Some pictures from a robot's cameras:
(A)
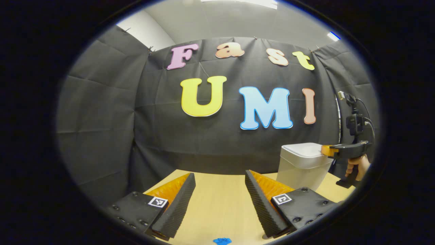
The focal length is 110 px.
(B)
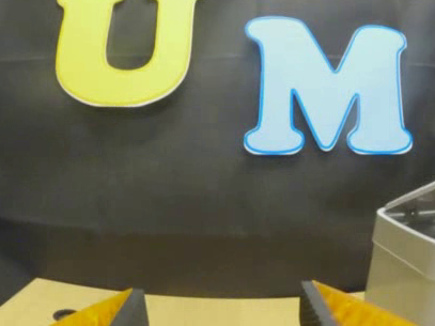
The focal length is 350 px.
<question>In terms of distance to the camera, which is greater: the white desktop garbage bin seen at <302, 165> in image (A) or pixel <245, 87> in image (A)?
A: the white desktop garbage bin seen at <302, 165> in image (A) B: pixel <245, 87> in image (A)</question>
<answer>B</answer>
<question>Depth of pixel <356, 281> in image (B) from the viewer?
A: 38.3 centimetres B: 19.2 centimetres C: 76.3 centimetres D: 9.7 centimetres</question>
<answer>C</answer>
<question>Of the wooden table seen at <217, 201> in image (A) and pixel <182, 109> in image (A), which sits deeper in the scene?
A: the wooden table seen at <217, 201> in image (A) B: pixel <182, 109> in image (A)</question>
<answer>B</answer>
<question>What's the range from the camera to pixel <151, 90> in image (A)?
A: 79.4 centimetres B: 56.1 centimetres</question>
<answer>A</answer>
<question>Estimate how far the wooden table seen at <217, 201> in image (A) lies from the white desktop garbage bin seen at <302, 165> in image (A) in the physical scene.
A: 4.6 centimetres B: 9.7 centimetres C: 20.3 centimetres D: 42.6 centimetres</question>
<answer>D</answer>
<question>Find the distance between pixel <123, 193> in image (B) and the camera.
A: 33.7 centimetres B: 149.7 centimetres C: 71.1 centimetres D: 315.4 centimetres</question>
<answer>C</answer>
